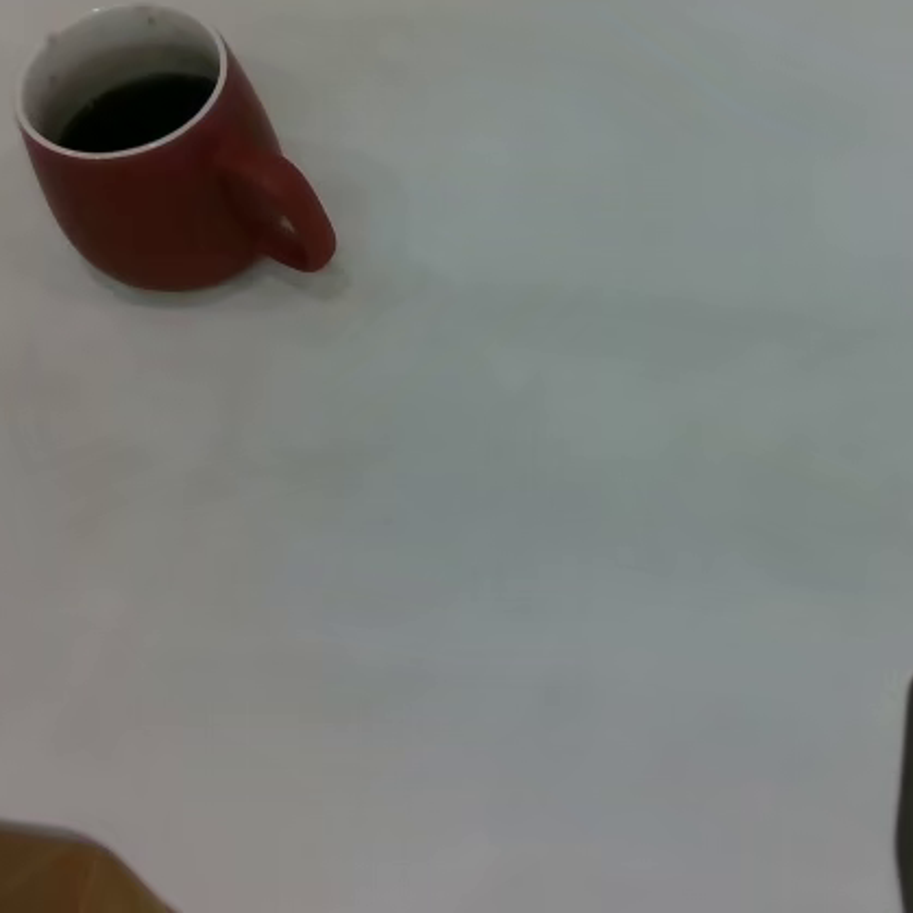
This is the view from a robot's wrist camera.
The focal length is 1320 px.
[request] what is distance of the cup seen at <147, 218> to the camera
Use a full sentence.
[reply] From the viewpoint of this photo, the cup seen at <147, 218> is 52.9 cm away.
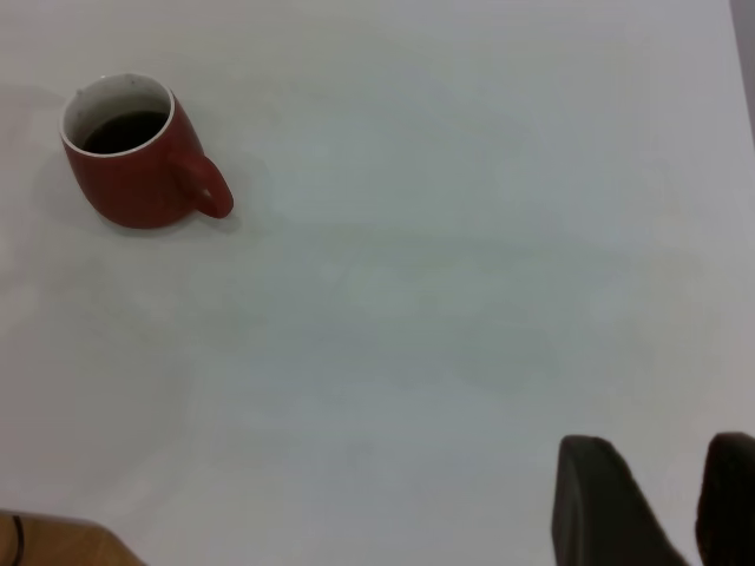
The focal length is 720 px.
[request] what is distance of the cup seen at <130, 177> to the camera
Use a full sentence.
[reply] From the viewpoint of this photo, the cup seen at <130, 177> is 51.5 cm away.
